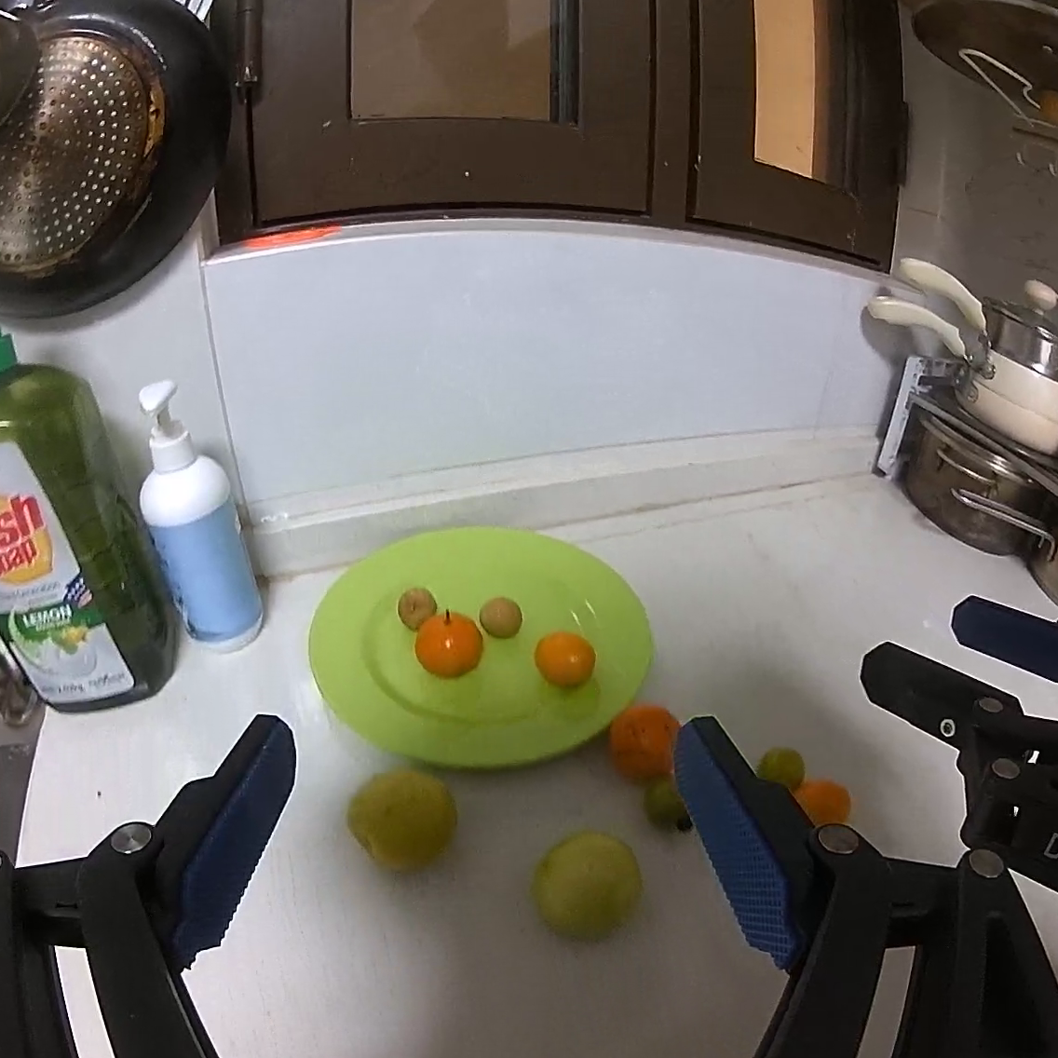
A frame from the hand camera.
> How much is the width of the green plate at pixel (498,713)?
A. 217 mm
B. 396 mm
A
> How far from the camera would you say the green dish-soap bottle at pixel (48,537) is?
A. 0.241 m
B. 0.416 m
A
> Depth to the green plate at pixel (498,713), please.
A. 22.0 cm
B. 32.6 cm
B
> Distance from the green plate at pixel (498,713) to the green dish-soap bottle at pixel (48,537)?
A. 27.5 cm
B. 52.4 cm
A
